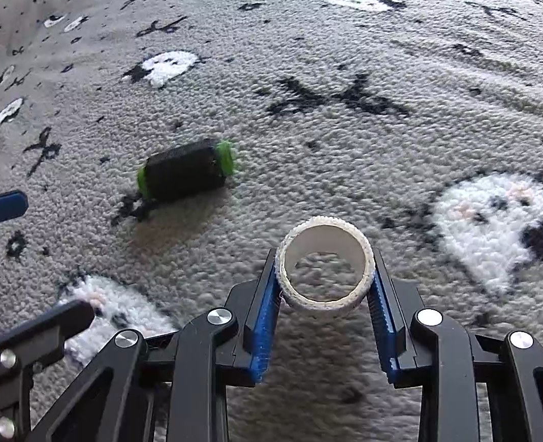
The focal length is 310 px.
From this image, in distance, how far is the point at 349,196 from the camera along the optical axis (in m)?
0.153

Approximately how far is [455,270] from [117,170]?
213 mm

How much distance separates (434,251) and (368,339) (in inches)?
2.01

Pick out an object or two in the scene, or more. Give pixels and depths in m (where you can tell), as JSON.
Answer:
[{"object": "white tape ring", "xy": [325, 274]}, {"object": "grey blanket", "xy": [423, 62], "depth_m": 0.203}]

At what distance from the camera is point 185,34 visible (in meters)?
0.301

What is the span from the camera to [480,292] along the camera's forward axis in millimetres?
114

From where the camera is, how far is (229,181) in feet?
0.567

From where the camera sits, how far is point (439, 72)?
0.627 ft

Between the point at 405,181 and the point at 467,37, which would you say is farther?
the point at 467,37

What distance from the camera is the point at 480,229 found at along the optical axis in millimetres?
128

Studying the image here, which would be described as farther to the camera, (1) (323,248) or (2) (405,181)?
(2) (405,181)

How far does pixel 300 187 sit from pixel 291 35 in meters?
0.175

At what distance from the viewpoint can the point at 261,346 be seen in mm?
75

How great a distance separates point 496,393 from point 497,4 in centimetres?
44.3

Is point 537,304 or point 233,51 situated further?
point 233,51

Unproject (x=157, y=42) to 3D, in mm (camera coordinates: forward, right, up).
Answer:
(310, -143, 202)

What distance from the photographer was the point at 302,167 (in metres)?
0.168

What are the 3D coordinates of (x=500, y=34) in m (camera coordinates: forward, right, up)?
(0.214, 0.230, 0.187)
